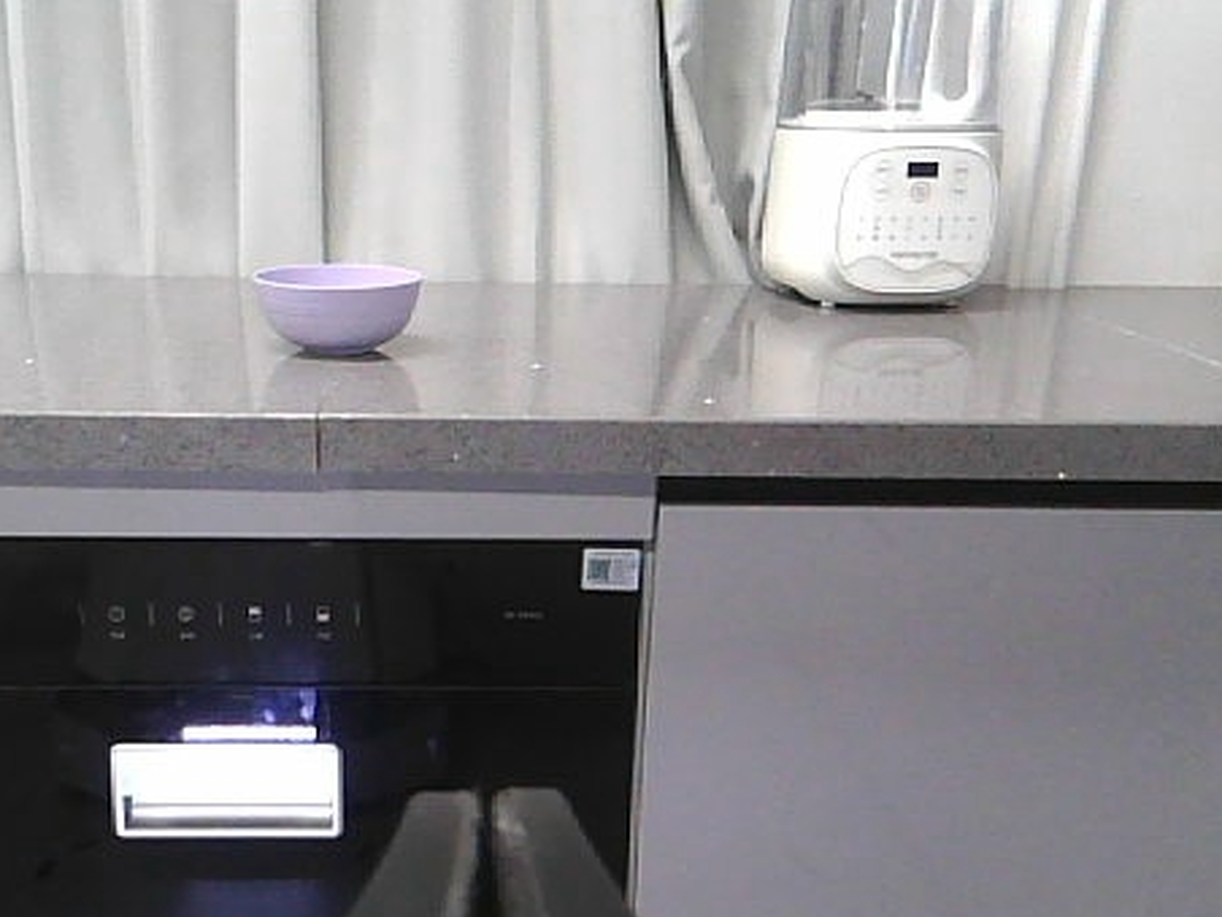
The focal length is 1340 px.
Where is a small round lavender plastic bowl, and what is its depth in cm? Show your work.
Location: (325, 307)
Edges: (260, 308), (412, 308)
Apparent size = 412 − 260 = 152 px
Real size ≈ 11.5 cm
Distance = focal length × real size ÷ apparent size = 1340 × 11.5 ÷ 152 = 101.4 cm
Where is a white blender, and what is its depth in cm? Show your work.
Location: (880, 212)
Edges: (778, 121), (997, 128)
Apparent size = √((997 − 778)² + (128 − 121)²) = 219 px
Real size ≈ 20.1 cm
Distance = focal length × real size ÷ apparent size = 1340 × 20.1 ÷ 219 = 123.0 cm
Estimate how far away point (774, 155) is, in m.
1.352
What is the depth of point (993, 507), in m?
0.899
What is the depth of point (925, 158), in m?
1.224
